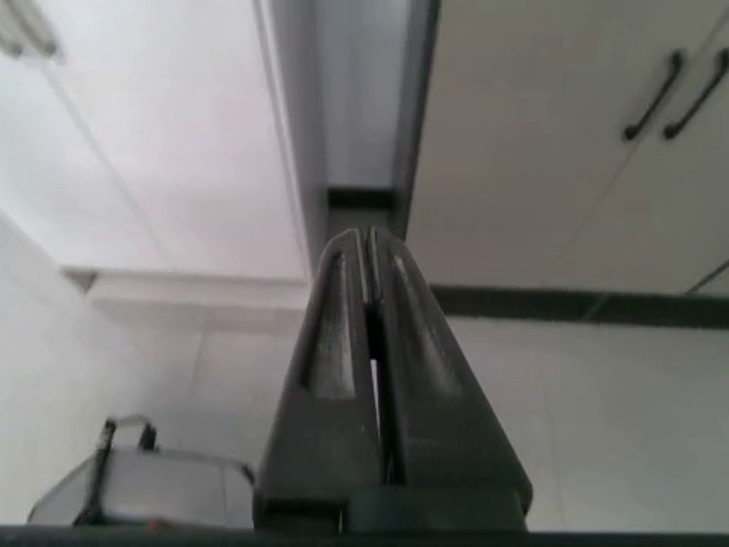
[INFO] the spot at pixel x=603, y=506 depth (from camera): 40.1 inches.
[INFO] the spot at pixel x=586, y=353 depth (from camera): 43.5 inches.
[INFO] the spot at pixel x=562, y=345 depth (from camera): 43.5 inches.
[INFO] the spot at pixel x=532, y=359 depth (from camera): 42.9 inches.
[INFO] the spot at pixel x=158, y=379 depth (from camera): 40.1 inches.
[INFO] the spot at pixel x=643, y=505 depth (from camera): 40.4 inches.
